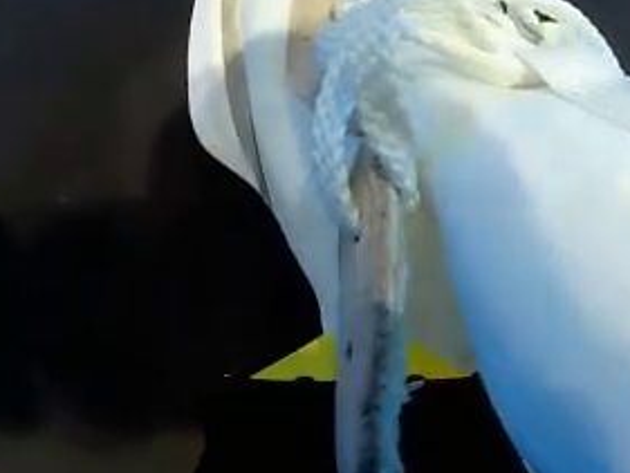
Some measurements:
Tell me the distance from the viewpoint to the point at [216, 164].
I'd estimate 7.3 inches.

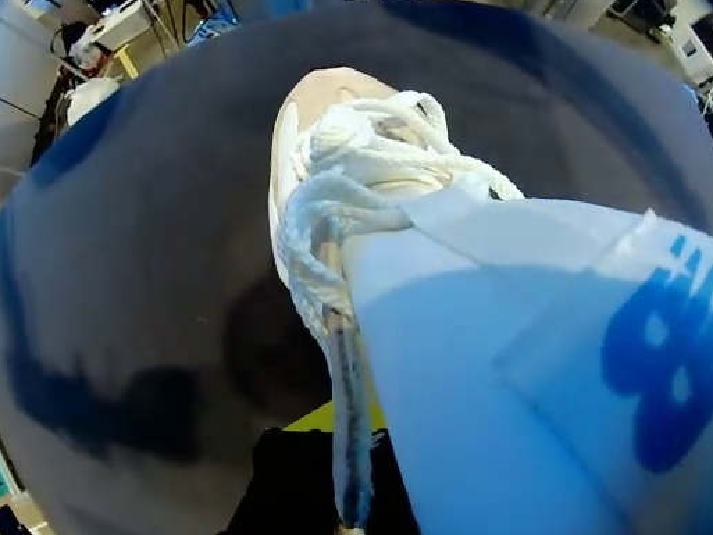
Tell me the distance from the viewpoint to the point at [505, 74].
I'd estimate 7.1 inches.

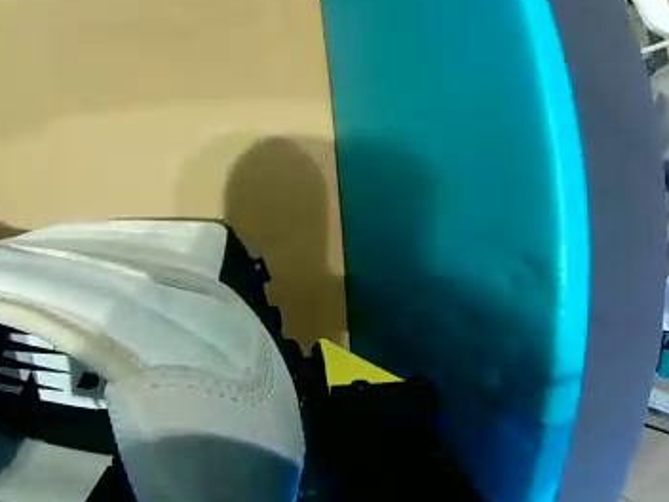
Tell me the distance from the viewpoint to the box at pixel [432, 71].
I'd estimate 3.8 inches.

